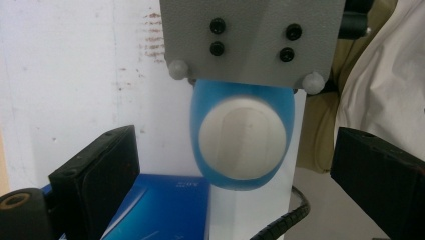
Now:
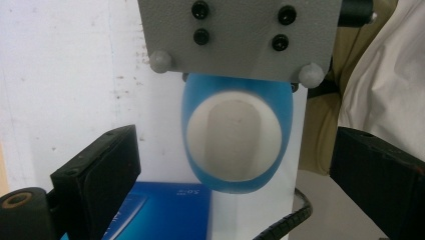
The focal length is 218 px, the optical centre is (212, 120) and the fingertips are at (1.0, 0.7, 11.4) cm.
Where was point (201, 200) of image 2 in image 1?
[201, 194]
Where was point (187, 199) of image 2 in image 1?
[186, 192]
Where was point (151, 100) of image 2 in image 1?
[153, 92]
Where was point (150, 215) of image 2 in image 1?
[150, 207]
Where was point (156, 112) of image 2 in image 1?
[158, 104]
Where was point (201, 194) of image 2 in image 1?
[201, 188]
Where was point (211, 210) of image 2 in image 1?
[210, 203]
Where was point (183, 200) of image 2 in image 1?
[182, 193]
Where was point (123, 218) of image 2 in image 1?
[123, 208]
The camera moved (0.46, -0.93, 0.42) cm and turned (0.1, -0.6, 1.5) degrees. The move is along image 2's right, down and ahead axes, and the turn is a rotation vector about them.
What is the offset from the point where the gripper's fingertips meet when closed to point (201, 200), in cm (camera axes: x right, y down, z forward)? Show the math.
Match in image 1: (201, 194)
Lens distortion: small
Without the rotation = (201, 194) rotated by (-0.1, 0.6, -1.5) degrees = (205, 195)
Disparity in y = 195 − 200 = -5 px, too small to triangulate
Depth by eye ≈ 32.2 cm
Right of the camera = (x − centre x) × depth ÷ focal length = (201 − 212) × 32.2 ÷ 218 = -1.6 cm
Down from the camera = (y − centre y) × depth ÷ focal length = (200 − 120) × 32.2 ÷ 218 = 11.8 cm
Offset = (right, down, depth) − fingertips = (-1.6, 11.8, 32.2) − (1.0, 0.7, 11.4) = (-2.6, 11.1, 20.8) cm
Between the fingers? no
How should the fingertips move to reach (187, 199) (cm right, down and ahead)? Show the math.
Match in image 1: (186, 192)
Lens distortion: small
Without the rotation = (186, 192) rotated by (-0.1, 0.6, -1.5) degrees = (190, 193)
Disparity in y = 193 − 199 = -6 px, too small to triangulate
Depth by eye ≈ 32.4 cm
Right of the camera = (x − centre x) × depth ÷ focal length = (187 − 212) × 32.4 ÷ 218 = -3.7 cm
Down from the camera = (y − centre y) × depth ÷ focal length = (199 − 120) × 32.4 ÷ 218 = 11.7 cm
Offset = (right, down, depth) − fingertips = (-3.7, 11.7, 32.4) − (1.0, 0.7, 11.4) = (-4.7, 11.0, 21.0) cm
Between the fingers? no
